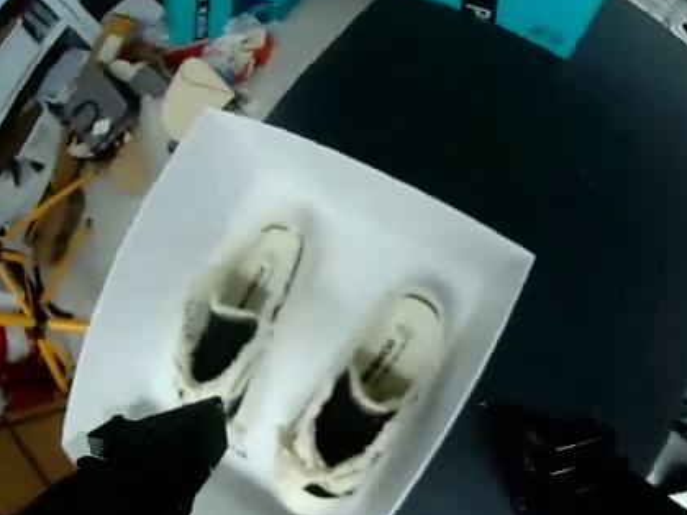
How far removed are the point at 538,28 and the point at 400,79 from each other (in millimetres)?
235

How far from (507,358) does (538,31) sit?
18.08 inches

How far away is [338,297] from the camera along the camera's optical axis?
35.9 centimetres

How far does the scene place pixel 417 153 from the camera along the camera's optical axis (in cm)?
38.9

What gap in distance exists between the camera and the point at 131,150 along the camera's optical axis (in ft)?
4.146

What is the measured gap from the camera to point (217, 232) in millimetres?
377

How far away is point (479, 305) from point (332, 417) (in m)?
0.175

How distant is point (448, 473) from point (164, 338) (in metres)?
0.357

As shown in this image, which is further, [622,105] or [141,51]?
[141,51]

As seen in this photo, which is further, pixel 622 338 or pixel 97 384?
pixel 622 338

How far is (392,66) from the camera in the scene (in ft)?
1.375

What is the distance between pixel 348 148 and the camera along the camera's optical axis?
39.8 centimetres

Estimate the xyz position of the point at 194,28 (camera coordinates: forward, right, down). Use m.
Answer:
(1.173, -0.648, -1.014)

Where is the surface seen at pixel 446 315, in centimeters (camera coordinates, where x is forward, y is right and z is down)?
(34.2, 10.6, 5.9)

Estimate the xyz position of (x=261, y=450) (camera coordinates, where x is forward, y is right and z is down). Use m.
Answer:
(0.333, -0.092, 0.211)

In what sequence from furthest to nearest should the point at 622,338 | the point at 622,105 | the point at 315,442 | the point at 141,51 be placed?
the point at 141,51 > the point at 622,105 > the point at 622,338 > the point at 315,442

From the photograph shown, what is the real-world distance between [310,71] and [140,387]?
467 millimetres

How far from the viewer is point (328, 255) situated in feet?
1.210

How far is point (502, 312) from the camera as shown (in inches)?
8.93

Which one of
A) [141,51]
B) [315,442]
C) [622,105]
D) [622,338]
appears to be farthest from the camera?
[141,51]

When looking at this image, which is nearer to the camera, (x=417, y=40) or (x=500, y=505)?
(x=500, y=505)

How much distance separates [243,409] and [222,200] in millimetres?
230

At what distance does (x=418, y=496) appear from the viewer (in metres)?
0.311
